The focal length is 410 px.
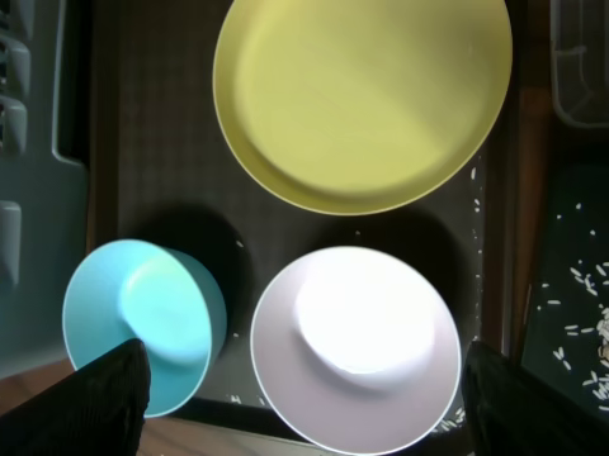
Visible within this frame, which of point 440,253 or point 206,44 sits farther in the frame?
point 206,44

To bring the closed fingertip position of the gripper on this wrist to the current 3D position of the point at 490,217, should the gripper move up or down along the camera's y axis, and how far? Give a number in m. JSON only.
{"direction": "up", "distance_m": 0.041}

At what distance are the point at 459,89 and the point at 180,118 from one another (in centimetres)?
19.6

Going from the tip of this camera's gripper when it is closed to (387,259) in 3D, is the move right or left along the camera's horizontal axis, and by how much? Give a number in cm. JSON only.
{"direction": "right", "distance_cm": 4.9}

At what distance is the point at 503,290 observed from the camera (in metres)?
0.25

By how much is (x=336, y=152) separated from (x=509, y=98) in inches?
4.29

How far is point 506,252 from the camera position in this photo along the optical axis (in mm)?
250

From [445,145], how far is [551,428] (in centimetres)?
20.7

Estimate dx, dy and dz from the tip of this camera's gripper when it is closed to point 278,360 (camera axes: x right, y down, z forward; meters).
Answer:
(-0.016, 0.050, 0.168)

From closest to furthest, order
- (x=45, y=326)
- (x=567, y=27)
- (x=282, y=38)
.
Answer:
(x=567, y=27) < (x=282, y=38) < (x=45, y=326)

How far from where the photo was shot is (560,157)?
0.788 ft

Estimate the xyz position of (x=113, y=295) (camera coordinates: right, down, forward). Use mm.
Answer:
(-146, 52, 314)

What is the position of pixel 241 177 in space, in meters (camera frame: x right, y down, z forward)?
(-0.045, -0.036, 0.297)

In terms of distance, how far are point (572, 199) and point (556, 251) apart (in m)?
0.03

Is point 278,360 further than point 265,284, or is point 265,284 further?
point 265,284

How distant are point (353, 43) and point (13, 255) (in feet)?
0.91

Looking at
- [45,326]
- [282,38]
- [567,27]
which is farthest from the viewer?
[45,326]

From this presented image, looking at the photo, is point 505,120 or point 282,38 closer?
point 505,120

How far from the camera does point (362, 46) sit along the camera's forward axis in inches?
10.51

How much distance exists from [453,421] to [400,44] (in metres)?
0.24

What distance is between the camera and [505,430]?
0.08m

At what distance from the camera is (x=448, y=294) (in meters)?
0.26

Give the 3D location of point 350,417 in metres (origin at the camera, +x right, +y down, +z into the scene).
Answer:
(0.029, 0.117, 0.254)

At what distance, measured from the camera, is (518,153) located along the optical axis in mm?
246

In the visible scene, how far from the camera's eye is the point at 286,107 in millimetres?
282

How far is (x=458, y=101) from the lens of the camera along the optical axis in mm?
250

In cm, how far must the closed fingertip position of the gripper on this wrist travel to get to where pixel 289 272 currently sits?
15.8
